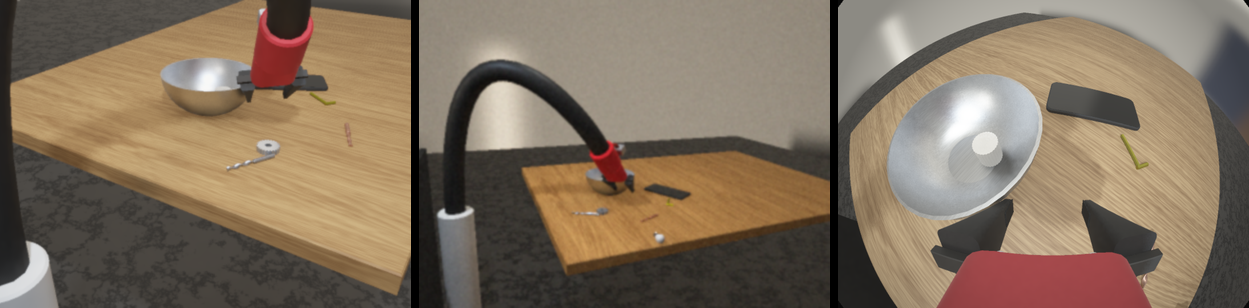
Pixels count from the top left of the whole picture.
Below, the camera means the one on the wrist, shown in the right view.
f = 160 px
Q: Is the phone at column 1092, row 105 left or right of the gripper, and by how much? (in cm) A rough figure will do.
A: 7cm to the right
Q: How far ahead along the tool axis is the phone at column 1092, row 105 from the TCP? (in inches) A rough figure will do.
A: 5in
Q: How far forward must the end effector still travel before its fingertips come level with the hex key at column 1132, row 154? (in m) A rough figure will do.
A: 0.08m
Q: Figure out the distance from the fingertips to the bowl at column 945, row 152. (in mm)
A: 151mm
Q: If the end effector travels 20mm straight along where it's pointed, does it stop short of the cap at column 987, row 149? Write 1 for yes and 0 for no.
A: 1
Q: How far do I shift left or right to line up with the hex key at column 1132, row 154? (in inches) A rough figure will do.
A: 5in to the right
